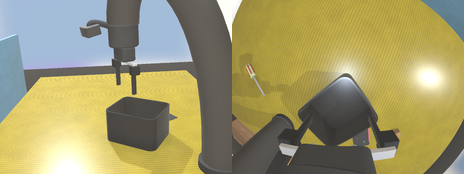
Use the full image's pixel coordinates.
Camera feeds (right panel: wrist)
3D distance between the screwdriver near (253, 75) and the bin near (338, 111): 31 cm
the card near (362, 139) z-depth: 32 cm
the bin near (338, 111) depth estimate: 30 cm
